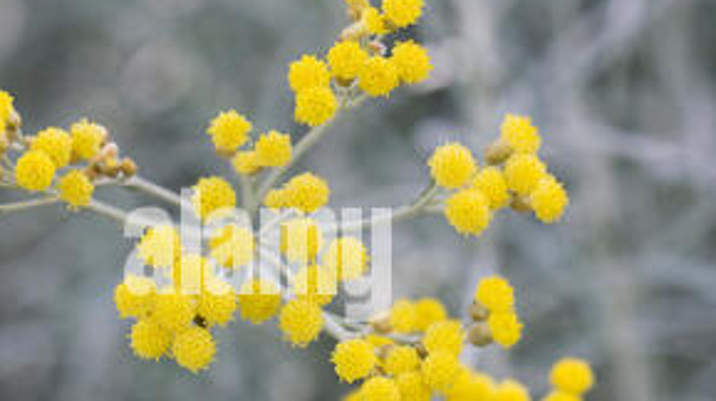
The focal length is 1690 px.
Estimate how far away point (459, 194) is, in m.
0.158
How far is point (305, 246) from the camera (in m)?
0.152
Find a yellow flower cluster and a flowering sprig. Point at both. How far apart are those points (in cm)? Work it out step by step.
Yellow flower cluster: at (496, 179), depth ≈ 15.9 cm
Flowering sprig: at (301, 258), depth ≈ 15.3 cm
Offset across the image ≈ 2.0 cm
Depth offset = 15.9 − 15.3 = 0.6 cm
Distance = √(offset across the image² + depth offset²) = √(2.0² + 0.6²) = 2.1 cm
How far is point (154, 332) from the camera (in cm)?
15.4
